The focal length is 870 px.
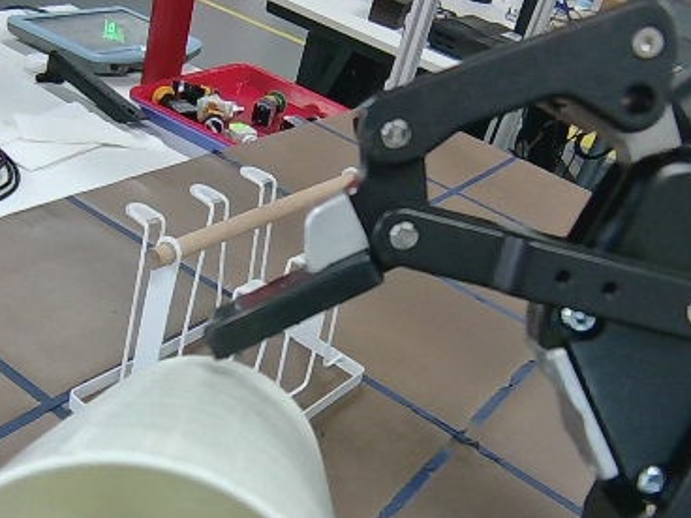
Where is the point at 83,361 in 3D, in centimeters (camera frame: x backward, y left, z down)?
(-68.7, 21.1, 8.2)

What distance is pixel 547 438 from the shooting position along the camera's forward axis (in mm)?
776

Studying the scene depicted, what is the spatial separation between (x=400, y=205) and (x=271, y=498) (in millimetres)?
61

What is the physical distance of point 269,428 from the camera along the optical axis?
0.580ft

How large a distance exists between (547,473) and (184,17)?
3.139 feet

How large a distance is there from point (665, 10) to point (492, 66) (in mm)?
33

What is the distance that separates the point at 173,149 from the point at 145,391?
1.114 metres

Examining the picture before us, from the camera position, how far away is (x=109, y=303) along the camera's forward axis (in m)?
0.766

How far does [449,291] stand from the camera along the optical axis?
3.140ft

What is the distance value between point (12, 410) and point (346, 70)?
1724 millimetres

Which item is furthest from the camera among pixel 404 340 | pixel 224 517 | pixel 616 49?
pixel 404 340

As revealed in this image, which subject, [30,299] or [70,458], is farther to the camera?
[30,299]

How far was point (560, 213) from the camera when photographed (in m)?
1.249

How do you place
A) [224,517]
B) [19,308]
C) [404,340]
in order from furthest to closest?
[404,340]
[19,308]
[224,517]

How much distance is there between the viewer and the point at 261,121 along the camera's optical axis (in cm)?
139.4

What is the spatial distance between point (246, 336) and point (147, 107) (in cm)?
117.3

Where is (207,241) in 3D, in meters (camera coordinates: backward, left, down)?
(-0.555, 0.088, -0.011)

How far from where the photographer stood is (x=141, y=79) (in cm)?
141.8

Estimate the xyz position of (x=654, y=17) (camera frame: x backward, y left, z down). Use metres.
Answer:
(-0.165, -0.056, -0.044)

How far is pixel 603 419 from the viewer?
174 millimetres

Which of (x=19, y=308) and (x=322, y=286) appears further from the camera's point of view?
(x=19, y=308)

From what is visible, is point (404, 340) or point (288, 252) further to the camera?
point (288, 252)

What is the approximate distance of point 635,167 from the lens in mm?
171
